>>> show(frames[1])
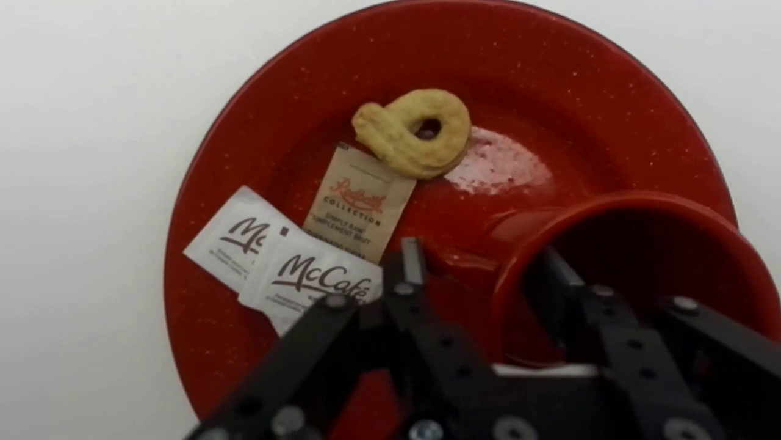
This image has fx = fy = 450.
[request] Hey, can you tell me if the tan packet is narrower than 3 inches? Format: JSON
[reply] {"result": true}
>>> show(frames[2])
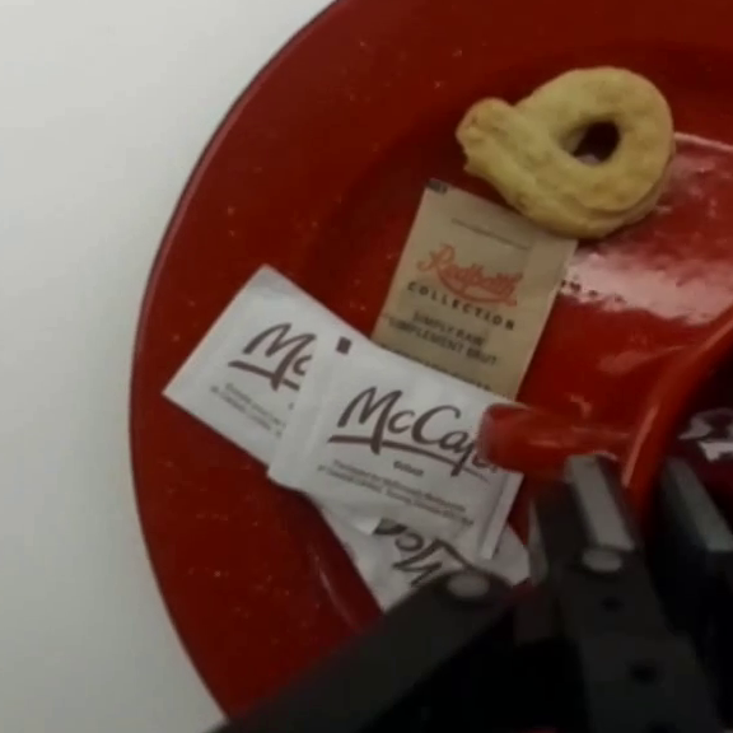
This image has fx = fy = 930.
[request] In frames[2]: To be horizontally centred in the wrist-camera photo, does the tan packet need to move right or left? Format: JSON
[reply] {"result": "left"}
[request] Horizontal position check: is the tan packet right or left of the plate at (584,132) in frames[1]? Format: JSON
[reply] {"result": "left"}
